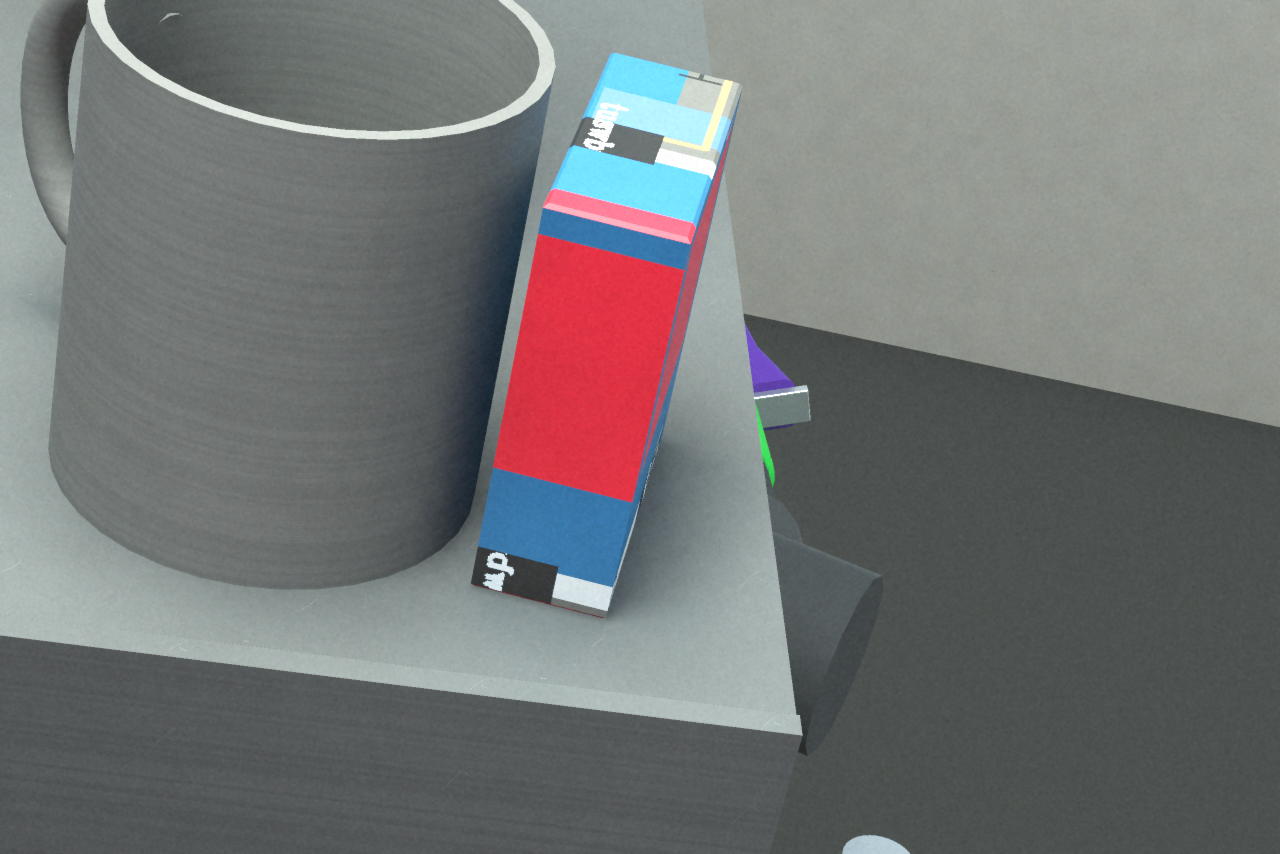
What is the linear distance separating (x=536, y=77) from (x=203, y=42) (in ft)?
0.259

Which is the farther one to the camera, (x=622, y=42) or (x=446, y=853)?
(x=622, y=42)

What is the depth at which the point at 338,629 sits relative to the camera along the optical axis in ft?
1.745

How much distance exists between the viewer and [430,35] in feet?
1.842

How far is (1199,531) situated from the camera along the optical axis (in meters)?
3.684

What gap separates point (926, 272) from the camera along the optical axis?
3883 mm

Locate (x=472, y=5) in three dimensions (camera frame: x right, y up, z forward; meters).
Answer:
(-0.033, 0.084, 0.552)

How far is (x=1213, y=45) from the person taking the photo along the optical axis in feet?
12.031

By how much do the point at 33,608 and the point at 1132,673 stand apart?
2.962 metres

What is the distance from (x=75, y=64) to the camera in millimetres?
706

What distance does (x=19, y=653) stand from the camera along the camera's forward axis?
513mm

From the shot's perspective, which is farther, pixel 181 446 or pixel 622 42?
pixel 622 42

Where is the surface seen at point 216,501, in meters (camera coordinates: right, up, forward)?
(-0.080, -0.014, 0.527)

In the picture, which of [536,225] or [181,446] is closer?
[181,446]

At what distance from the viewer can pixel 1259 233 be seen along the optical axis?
3.804 metres

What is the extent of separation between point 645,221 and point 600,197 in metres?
0.011

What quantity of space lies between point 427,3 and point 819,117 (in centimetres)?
324.5
